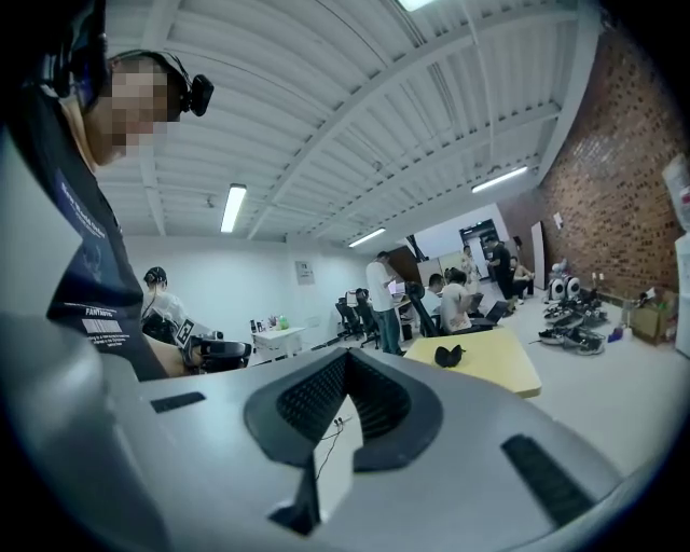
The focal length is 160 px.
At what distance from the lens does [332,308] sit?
4342 mm

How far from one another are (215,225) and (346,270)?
3.738m

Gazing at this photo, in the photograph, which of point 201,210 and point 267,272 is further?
point 267,272

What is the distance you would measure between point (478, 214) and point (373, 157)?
26.042 ft

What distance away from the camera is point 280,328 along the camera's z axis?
8.866 ft

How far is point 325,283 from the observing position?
4.418 meters

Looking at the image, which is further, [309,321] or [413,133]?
[309,321]

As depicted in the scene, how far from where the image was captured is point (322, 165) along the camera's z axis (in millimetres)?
2103

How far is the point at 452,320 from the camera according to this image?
1.389m

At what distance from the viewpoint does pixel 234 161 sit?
158.8 cm

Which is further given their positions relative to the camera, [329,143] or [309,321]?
[309,321]

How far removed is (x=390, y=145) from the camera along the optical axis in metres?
1.886

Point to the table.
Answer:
(496,368)

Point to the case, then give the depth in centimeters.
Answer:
[449,355], 65.0 centimeters

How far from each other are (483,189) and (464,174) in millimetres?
993

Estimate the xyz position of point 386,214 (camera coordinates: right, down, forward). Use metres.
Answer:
(1.021, -1.470, 4.046)

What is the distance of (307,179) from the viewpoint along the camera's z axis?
7.636 ft

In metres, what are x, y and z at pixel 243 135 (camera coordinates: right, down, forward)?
(-1.152, -1.493, 1.293)

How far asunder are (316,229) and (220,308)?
286.9 cm
